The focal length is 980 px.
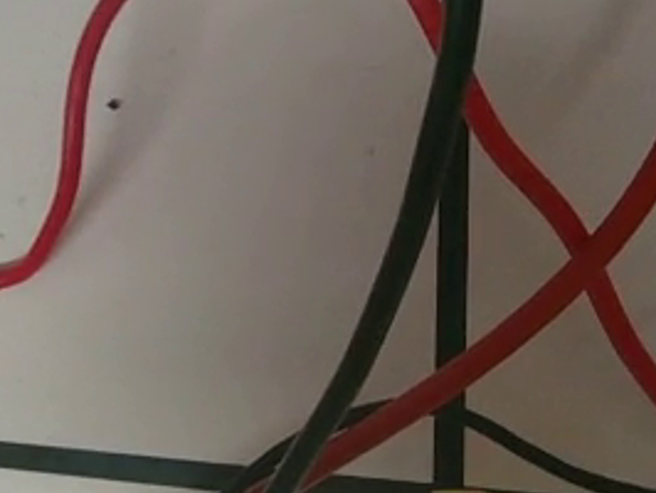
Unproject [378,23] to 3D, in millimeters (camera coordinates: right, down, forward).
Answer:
(7, -31, 133)

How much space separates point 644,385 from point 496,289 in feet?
0.070

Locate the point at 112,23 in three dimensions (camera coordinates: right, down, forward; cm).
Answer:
(-3.2, -3.3, 14.0)

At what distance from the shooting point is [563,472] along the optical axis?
0.129 m

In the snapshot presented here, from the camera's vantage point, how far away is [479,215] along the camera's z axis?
130 mm

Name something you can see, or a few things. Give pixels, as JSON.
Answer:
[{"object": "black cable", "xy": [457, 80]}]

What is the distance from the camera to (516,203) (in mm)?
130

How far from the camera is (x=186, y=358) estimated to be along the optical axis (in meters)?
0.138

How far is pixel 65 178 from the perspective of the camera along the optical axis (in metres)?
0.139

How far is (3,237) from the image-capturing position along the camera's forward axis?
0.471ft

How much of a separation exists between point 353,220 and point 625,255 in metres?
0.035

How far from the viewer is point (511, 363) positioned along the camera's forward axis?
130 mm

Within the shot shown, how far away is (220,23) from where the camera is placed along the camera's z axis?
0.137 m
